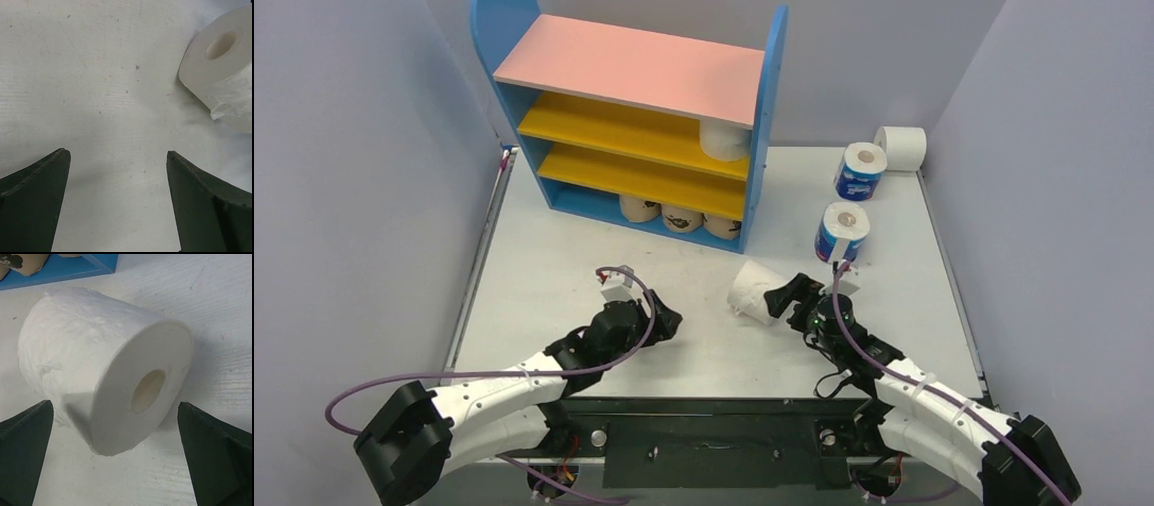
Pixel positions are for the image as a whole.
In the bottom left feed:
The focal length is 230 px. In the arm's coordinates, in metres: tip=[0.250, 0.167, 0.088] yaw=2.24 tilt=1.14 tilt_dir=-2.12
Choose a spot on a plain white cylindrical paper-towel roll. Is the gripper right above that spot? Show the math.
Plain white cylindrical paper-towel roll: at (108, 367)
Where the gripper would land: (114, 405)
Gap right in the picture ≈ 0.013 m (measured parallel to the ground, though from here the point appears left of the landing spot)
Gap up in the picture ≈ 0.021 m
Picture right, in the arm's axes = (cos(yaw), sin(yaw)) = (cos(2.24), sin(2.24)) = (-0.620, 0.784)
Picture up, in the arm's axes = (-sin(yaw), cos(yaw)) = (-0.784, -0.620)
Move = gap right × picture right + gap up × picture up = 0.013 × (-0.620, 0.784) + 0.021 × (-0.784, -0.620) = (-0.025, -0.003) m
Target = tip + move = (0.250, 0.167) + (-0.025, -0.003) = (0.225, 0.164) m
Length of the move = √((-0.025)² + (-0.003)²) = 0.025 m
Lined up (within 0.02 m)? 0.025 ≥ 0.02, so no
